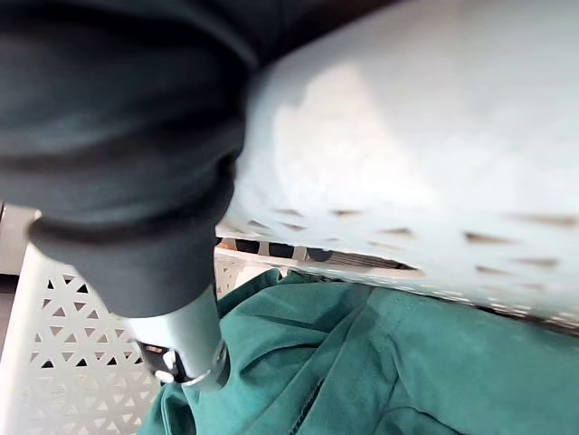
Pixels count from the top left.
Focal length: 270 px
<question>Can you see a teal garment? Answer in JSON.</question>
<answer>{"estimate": true}</answer>
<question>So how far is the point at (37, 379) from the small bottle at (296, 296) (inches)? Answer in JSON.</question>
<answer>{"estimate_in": null}</answer>
